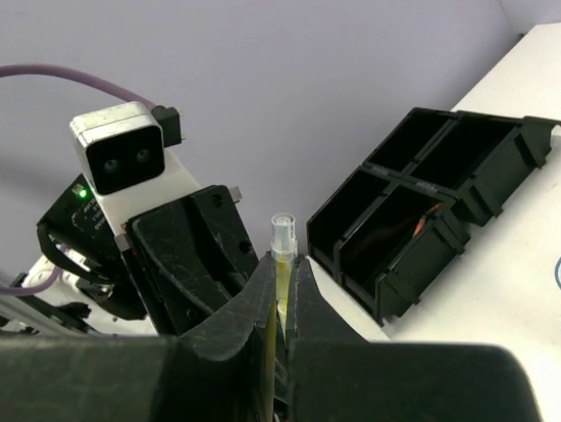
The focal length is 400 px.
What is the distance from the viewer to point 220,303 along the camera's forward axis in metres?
0.204

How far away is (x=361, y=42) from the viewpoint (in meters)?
0.720

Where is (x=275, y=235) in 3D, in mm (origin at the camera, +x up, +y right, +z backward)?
(-8, -1, -135)

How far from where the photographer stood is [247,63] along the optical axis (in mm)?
681

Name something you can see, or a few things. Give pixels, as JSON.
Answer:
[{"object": "thin orange pen", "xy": [422, 223]}]

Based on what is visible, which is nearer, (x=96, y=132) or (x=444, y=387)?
(x=444, y=387)

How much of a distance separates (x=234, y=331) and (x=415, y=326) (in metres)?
0.468

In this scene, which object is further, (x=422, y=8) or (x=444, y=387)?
(x=422, y=8)

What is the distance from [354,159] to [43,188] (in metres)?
0.546

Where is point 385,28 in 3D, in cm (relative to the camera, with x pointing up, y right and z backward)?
(33.4, 19.1, -72.3)

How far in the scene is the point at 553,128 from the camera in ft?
1.663

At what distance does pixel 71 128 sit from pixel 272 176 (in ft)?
1.824

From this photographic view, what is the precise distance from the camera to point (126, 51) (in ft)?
2.065

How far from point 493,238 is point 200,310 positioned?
421mm

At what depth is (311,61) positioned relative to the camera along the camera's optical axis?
27.88 inches

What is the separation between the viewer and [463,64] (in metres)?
0.787

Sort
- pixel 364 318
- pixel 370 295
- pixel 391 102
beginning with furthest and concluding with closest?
pixel 391 102, pixel 364 318, pixel 370 295

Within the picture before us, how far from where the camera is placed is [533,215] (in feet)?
1.566
